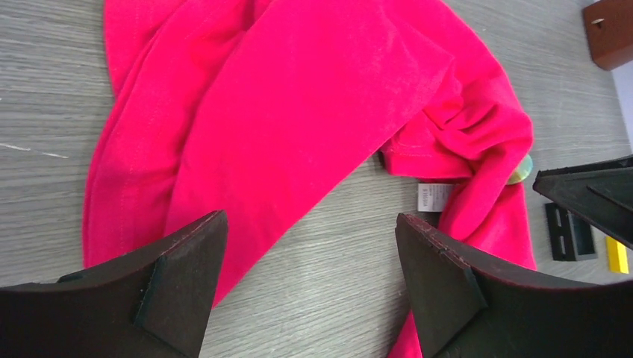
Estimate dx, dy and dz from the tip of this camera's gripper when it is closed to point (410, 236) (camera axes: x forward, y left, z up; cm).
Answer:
(-2.4, -4.0, -0.4)

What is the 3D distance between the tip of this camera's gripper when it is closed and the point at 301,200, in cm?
4.8

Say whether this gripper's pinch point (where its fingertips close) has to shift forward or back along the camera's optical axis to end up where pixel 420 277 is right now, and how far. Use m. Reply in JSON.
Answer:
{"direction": "back", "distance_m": 0.035}

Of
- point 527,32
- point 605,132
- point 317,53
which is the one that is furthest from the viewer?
point 605,132

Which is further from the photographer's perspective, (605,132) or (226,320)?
(605,132)

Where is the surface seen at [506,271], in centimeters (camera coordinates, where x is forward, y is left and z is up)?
(7.9, -4.7, -2.2)

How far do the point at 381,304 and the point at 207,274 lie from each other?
158 millimetres

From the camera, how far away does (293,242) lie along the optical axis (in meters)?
0.210

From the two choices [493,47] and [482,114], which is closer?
[482,114]

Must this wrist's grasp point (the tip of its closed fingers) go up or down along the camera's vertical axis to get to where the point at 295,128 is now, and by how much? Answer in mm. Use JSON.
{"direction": "up", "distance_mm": 49}

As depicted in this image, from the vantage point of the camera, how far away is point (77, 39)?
166mm

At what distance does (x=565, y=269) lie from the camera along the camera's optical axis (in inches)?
15.31

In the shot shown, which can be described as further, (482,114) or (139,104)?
(482,114)

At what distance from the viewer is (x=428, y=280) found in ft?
0.348

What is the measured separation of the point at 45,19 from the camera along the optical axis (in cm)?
16.1

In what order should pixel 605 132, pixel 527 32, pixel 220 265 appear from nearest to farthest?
pixel 220 265 < pixel 527 32 < pixel 605 132

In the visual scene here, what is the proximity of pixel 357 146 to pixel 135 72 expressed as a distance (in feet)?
0.429

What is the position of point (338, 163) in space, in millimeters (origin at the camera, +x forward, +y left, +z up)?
(203, -14, 10)

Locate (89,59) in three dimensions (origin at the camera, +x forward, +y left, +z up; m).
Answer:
(0.168, 0.120, 0.064)

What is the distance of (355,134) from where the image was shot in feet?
0.670

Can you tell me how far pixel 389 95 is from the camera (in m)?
0.207

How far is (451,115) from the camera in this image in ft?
0.791

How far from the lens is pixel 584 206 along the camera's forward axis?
0.856 ft

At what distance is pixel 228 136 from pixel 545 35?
530 mm

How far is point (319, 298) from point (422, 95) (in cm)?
15.2

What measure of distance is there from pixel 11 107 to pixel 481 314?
205 millimetres

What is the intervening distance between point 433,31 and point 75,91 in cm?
24.4
